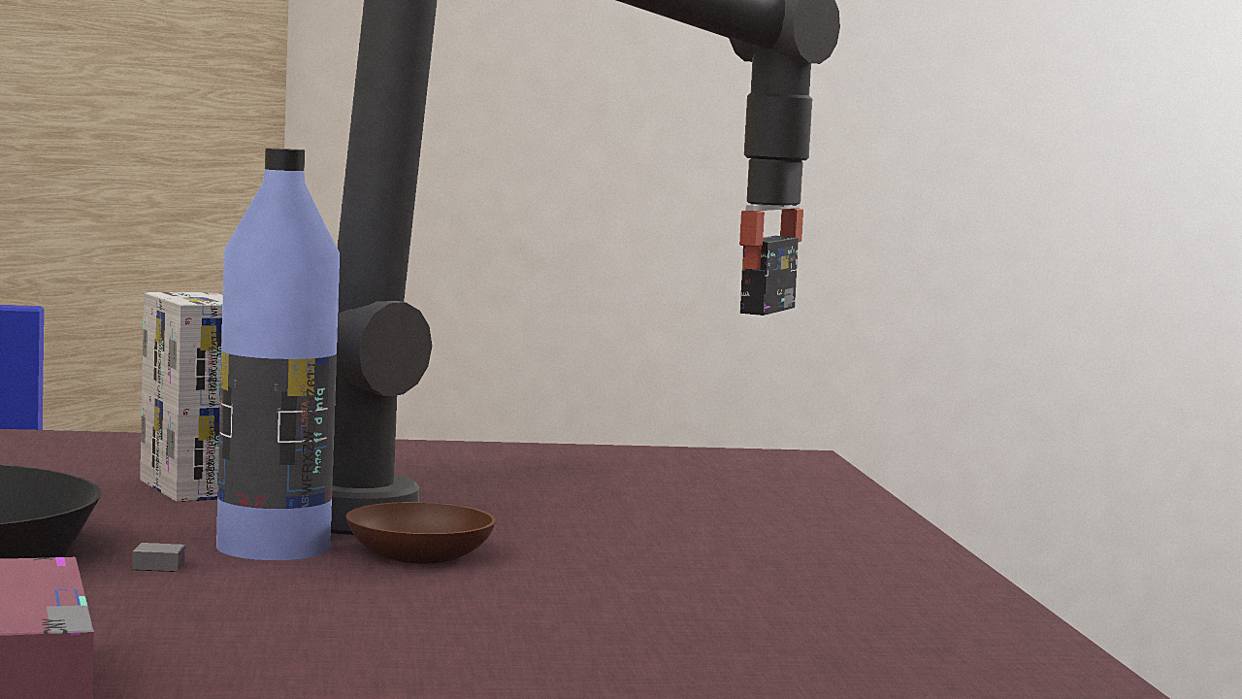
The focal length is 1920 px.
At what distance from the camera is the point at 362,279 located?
1.56 metres

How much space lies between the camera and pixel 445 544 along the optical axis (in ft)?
4.77

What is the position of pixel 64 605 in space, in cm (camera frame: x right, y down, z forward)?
(-31.1, 14.3, 107.6)

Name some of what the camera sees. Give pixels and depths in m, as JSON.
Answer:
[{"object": "box", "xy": [770, 278], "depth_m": 1.953}, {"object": "bottle", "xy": [277, 372], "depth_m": 1.449}]

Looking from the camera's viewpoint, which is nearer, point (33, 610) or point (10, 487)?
point (33, 610)

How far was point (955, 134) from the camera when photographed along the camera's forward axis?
3.85 m

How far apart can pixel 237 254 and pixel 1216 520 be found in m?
2.58

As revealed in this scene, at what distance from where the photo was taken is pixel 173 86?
4.65 meters

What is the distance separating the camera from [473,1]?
4559mm

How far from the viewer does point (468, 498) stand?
173.3 centimetres

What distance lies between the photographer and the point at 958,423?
3.88m

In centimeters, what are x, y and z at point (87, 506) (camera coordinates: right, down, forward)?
(-39.3, 11.6, 141.8)

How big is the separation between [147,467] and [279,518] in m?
0.30

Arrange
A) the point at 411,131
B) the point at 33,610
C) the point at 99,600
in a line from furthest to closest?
the point at 411,131 → the point at 99,600 → the point at 33,610

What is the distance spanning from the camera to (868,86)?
12.965ft

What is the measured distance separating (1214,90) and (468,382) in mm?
1921

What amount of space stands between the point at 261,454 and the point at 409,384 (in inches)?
6.59

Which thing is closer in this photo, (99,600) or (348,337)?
(99,600)
